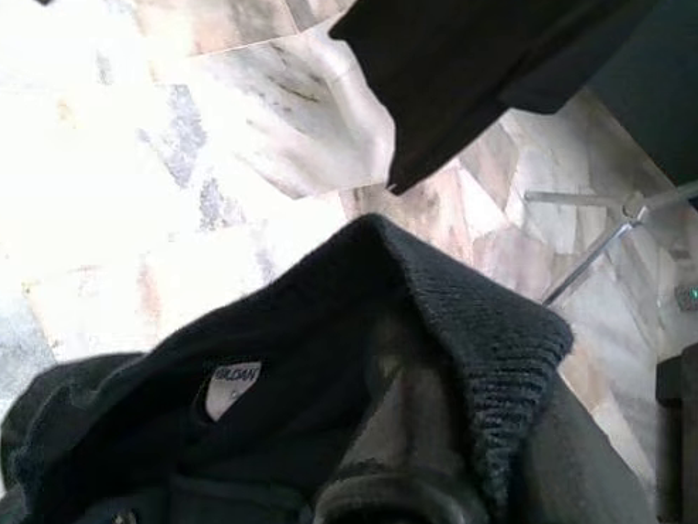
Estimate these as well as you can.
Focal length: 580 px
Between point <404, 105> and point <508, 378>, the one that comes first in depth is point <508, 378>.
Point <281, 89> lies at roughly 111.5 cm from the camera.
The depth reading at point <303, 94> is 114.7 cm.
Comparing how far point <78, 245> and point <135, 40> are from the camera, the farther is point <135, 40>.
